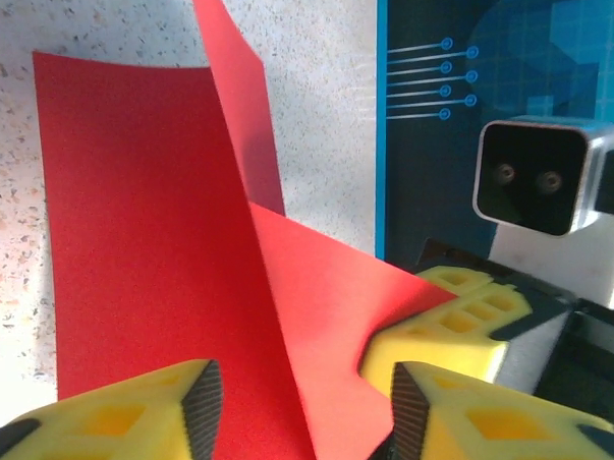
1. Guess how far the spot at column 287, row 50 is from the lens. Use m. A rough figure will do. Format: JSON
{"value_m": 0.35}
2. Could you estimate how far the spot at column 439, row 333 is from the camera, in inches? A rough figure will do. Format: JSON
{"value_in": 5}
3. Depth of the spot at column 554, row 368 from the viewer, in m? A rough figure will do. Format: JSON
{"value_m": 0.15}
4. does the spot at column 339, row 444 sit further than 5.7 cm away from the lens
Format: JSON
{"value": true}
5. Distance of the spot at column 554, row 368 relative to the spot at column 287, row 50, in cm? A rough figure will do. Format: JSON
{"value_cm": 31}
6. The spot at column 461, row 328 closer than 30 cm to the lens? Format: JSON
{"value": true}
